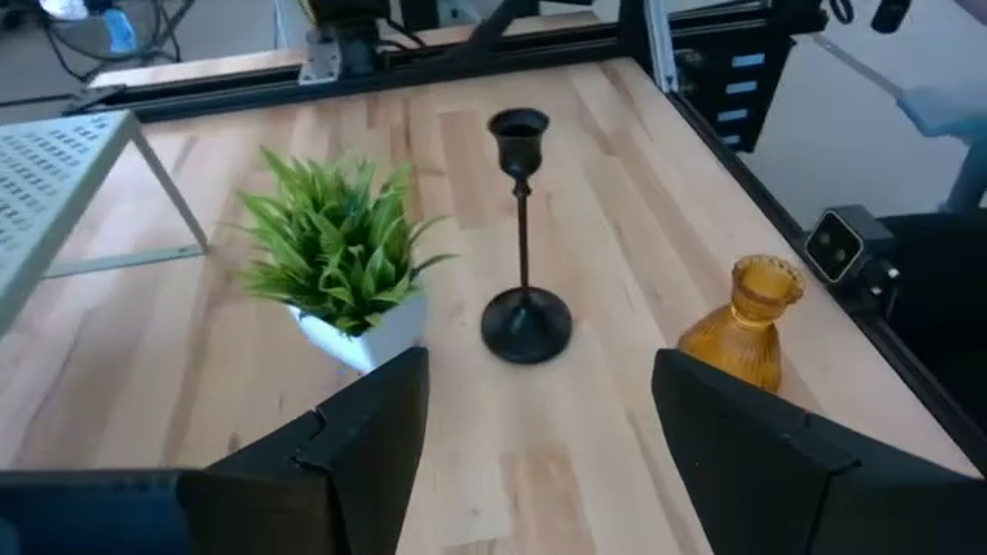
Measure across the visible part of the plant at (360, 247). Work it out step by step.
Real size ≈ 11.5 cm
Edge pixels: (253, 236), (446, 257)
Size in pixels = √((446 − 253)² + (257 − 236)²) = 194 px
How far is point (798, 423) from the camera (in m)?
0.07
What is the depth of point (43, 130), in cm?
35.4
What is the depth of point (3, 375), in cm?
37.8
